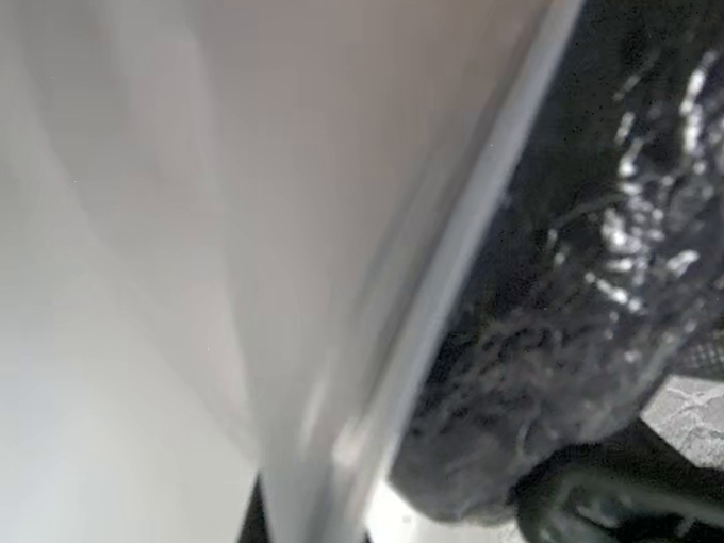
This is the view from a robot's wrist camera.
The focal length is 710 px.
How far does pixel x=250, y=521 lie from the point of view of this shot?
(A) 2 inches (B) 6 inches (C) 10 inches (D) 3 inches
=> D
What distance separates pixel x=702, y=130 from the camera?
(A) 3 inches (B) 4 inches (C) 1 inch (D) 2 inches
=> A
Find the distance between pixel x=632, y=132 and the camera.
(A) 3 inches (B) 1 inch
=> A
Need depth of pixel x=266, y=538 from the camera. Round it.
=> 3 inches.
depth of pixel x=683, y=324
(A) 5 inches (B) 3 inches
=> B
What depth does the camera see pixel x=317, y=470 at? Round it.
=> 3 inches.
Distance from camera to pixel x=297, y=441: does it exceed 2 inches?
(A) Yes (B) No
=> A
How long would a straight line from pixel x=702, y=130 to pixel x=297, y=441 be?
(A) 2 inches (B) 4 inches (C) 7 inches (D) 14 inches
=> A
